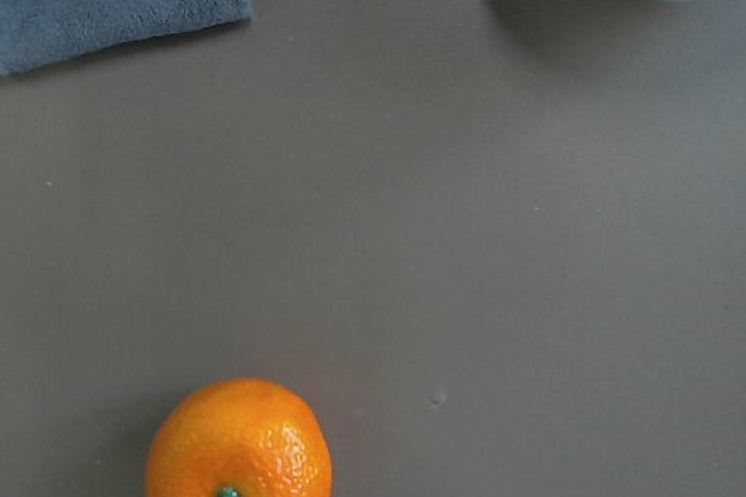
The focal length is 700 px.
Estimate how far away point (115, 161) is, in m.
0.317
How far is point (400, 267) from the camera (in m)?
0.304
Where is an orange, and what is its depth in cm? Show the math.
Pixel: (240, 463)
Opposite edges: (146, 472), (330, 472)
Apparent span = 330 - 146 = 184 px
Real span ≈ 6.9 cm
Depth = focal length × real span / apparent span = 700 × 6.9 / 184 = 26.2 cm
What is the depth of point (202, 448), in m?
0.253
